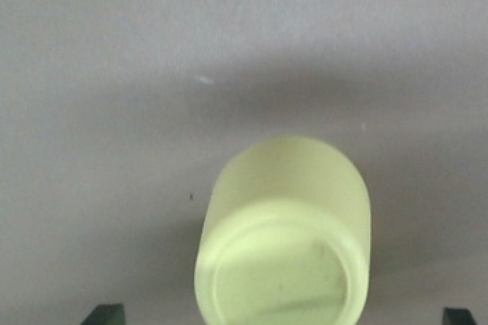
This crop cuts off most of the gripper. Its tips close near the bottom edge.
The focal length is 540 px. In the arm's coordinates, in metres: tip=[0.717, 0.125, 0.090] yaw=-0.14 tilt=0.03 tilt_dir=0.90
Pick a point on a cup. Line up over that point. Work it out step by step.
Cup: at (286, 268)
Where the gripper would land: (290, 307)
Offset right in the picture ≈ -0.001 m
Offset up in the picture ≈ 0.013 m
Picture right, in the arm's axes = (cos(yaw), sin(yaw)) = (cos(-0.14), sin(-0.14)) = (0.990, -0.140)
Picture up, in the arm's axes = (-sin(yaw), cos(yaw)) = (0.140, 0.990)
Move = offset right × picture right + offset up × picture up = -0.001 × (0.990, -0.140) + 0.013 × (0.140, 0.990) = (0.001, 0.013) m
Goal = tip + move = (0.717, 0.125) + (0.001, 0.013) = (0.718, 0.138) m
Distance to move = √(0.001² + 0.013²) = 0.013 m
Lined up to begin with (within 0.02 m)? 0.013 < 0.02, so yes
